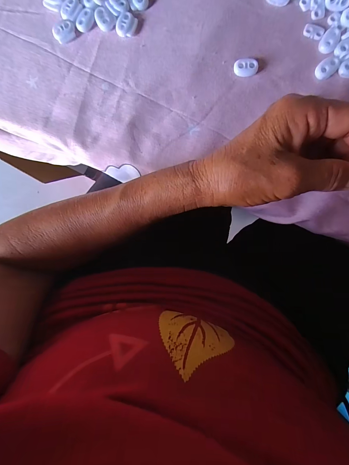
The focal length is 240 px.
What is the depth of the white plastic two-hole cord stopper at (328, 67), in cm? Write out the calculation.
Edge pixels: (316, 78), (338, 58)
Physical span ≈ 2.8 cm
Span in the image = √((338 - 316)² + (78 - 58)²) = 30 px
Distance from the camera = focal length × physical span / span in the image = 240 × 2.8 / 30 = 22.4 cm
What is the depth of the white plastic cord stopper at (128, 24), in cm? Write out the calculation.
Edge pixels: (127, 11), (127, 37)
Physical span ≈ 2.5 cm
Span in the image = 37 - 11 = 26 px
Distance from the camera = focal length × physical span / span in the image = 240 × 2.5 / 26 = 23.1 cm
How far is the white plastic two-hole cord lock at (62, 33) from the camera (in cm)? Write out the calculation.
Edge pixels: (52, 32), (76, 32)
Physical span ≈ 2.4 cm
Span in the image = 76 - 52 = 24 px
Distance from the camera = focal length × physical span / span in the image = 240 × 2.4 / 24 = 24.0 cm
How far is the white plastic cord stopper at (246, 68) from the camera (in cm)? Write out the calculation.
Edge pixels: (233, 67), (258, 67)
Physical span ≈ 2.5 cm
Span in the image = 258 - 233 = 25 px
Distance from the camera = focal length × physical span / span in the image = 240 × 2.5 / 25 = 24.0 cm
